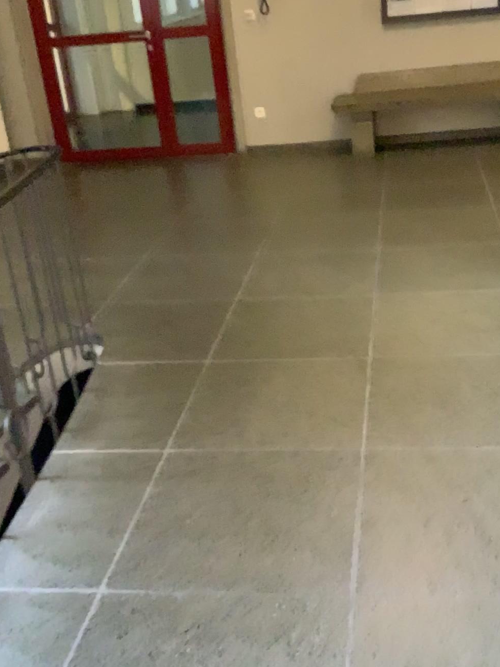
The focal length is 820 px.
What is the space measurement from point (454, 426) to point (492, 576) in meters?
0.74

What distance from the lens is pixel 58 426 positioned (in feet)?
10.1

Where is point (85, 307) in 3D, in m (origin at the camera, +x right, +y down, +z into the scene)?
(-0.69, -0.11, 3.49)

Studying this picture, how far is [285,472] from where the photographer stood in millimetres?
2720

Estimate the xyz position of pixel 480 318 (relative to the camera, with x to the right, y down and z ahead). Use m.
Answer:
(1.02, -0.06, 3.59)

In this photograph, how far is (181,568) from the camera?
2.36m

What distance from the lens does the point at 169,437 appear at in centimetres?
300

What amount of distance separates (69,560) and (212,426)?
77 cm

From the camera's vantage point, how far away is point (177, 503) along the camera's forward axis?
104 inches

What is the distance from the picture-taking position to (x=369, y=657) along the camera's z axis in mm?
1994

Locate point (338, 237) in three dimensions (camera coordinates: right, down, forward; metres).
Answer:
(0.52, -0.56, 4.79)

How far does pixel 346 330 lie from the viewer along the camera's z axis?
12.0 ft

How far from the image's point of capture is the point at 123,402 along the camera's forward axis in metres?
3.27

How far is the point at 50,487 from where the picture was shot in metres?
2.79

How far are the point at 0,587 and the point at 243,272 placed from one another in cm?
243
